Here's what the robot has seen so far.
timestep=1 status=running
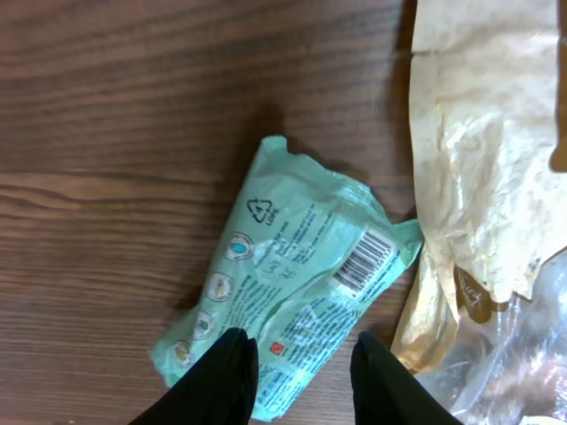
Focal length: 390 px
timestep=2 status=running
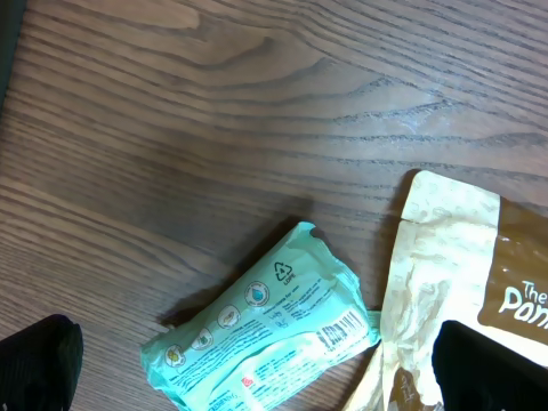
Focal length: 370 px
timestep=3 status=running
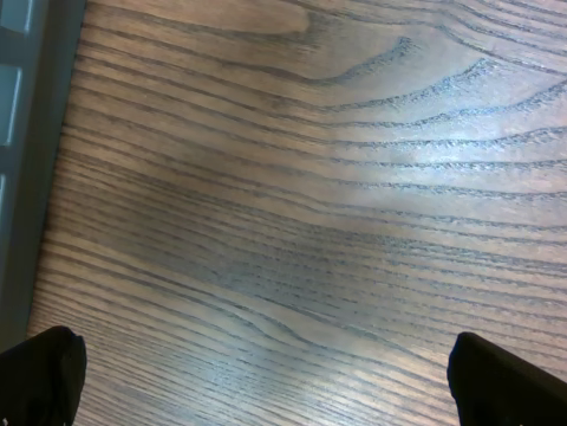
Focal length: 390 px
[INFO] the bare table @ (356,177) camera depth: 161 millimeters.
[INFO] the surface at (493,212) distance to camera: 158 millimeters.
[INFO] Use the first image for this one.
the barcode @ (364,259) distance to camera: 141 millimeters.
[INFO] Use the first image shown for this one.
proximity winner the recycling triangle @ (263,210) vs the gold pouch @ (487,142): The gold pouch.
